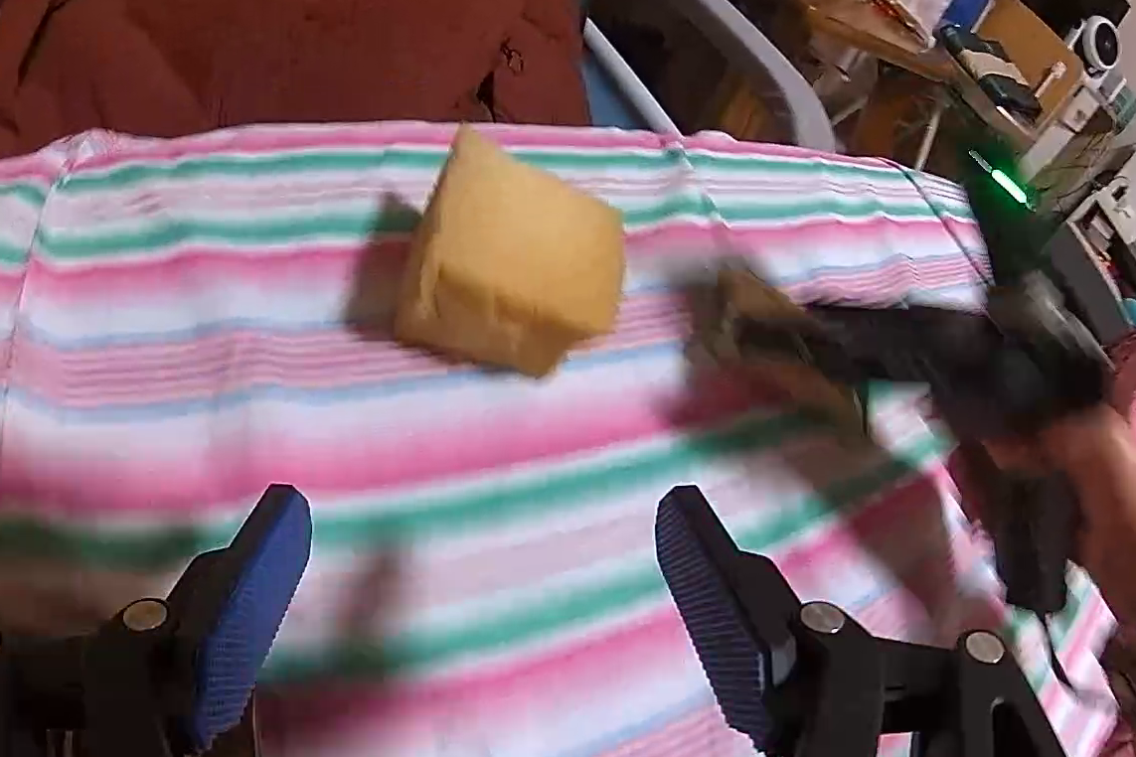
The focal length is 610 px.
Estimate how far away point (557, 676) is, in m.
0.18
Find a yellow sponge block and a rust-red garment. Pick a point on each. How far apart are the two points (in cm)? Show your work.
Yellow sponge block: at (511, 271), depth ≈ 20.3 cm
Rust-red garment: at (297, 33), depth ≈ 43.3 cm
Offset in the image plane ≈ 26.9 cm
Depth offset = 43.3 - 20.3 = 23.0 cm
Total distance = √(offset in the image plane² + depth offset²) = √(26.9² + 23.0²) = 35.4 cm
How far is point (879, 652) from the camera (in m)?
0.06
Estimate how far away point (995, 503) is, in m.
0.19
